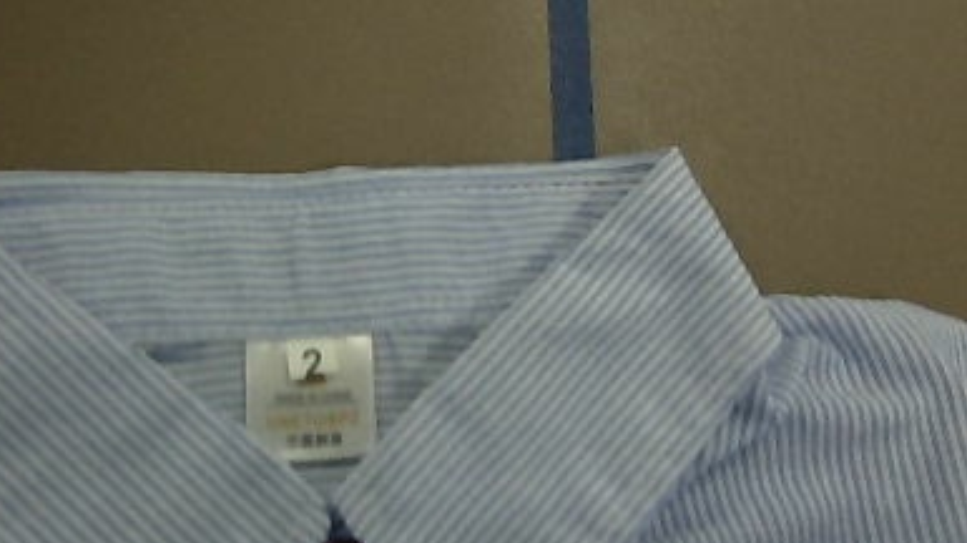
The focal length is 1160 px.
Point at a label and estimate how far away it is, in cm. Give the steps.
Location: (310, 385)
Endpoints: (246, 402), (371, 396)
Apparent span = sqrt((371 - 246)^2 + (402 - 396)^2) = 125 px
Real span: about 2.5 cm
Depth = focal length * real span / apparent span = 1160 * 2.5 / 125 = 23.2 cm
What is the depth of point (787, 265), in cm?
26.2
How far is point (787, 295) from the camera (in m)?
0.26
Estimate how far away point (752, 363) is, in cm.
23.5
